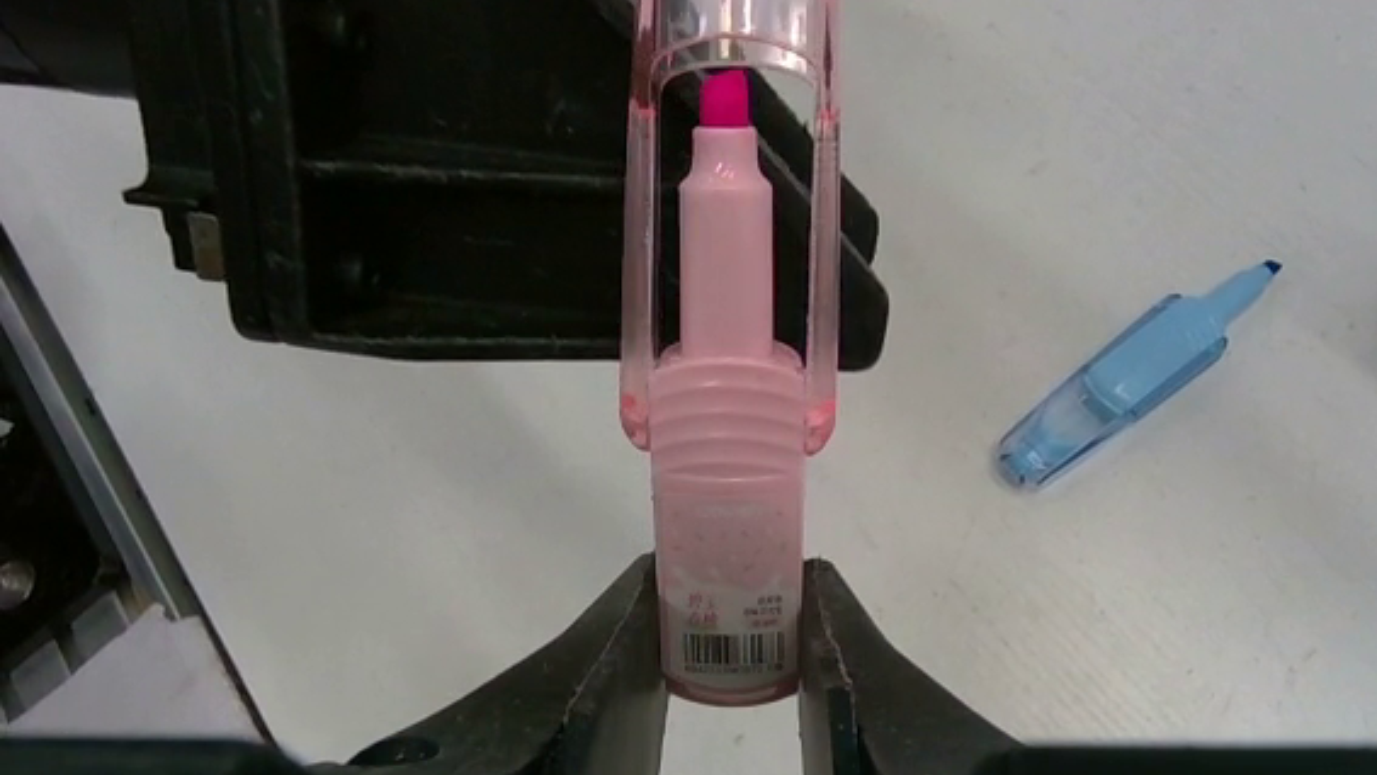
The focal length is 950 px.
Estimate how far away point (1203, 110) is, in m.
0.348
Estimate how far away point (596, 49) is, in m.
0.121
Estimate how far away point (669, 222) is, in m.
0.119
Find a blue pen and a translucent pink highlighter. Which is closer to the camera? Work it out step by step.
Blue pen: at (1174, 343), depth ~ 31.1 cm
Translucent pink highlighter: at (724, 409), depth ~ 11.8 cm
Compare the depths: 11.8 < 31.1
Answer: translucent pink highlighter
